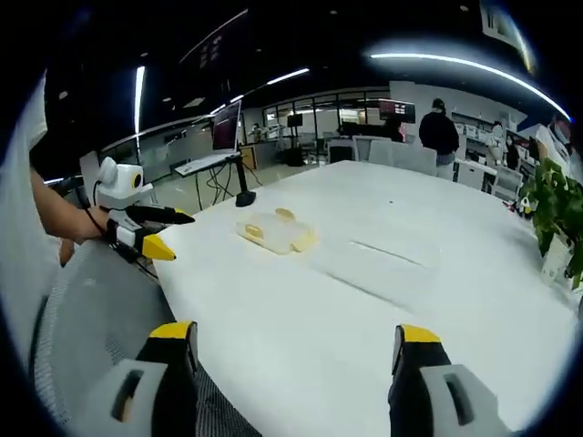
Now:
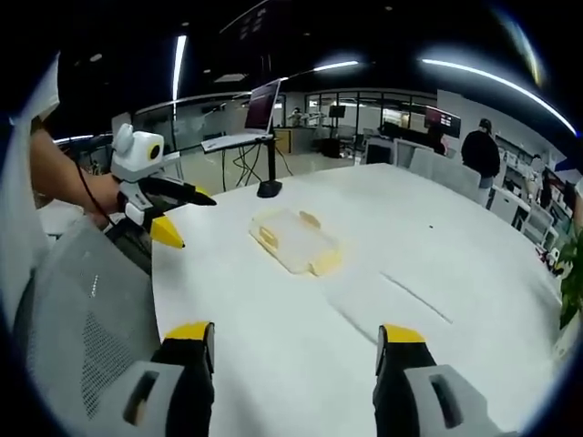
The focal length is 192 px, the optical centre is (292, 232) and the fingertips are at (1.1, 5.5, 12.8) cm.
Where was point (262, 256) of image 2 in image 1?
[250, 247]
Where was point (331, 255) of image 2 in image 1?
[308, 236]
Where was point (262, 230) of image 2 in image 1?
[248, 227]
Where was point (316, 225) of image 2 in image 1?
[292, 217]
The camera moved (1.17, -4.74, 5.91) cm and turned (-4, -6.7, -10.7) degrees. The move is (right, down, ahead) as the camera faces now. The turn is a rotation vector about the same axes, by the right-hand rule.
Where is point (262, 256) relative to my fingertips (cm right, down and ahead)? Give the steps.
In image 1: (250, 247)
Lens distortion: small
Without the rotation = (250, 247) rotated by (4, 6.7, 10.7) degrees = (272, 228)
Parallax in y = 228 - 256 = -28 px
Pixels from centre = 228 - 232 = -4 px
Depth = (focal length * move down - pixels from centre * move ahead) / parallax = (192 * (-4.74) - (-4) * 5.91) / (-28) = (-910.08 - (-23.64)) / (-28) = -886.44 / (-28) = 31.7 cm
Right of the camera = (x - centre x) * depth / focal length = (262 - 292) * 31.7 / 192 = -5.0 cm
Down from the camera = (y - centre y) * depth / focal length = (256 - 232) * 31.7 / 192 = 4.0 cm
From the fingertips = (right, down, depth) - fingertips = (-5.0, 4.0, 31.7) - (1.1, 5.5, 12.8) = (-6.1, -1.5, 18.9) cm
Between the fingers? no
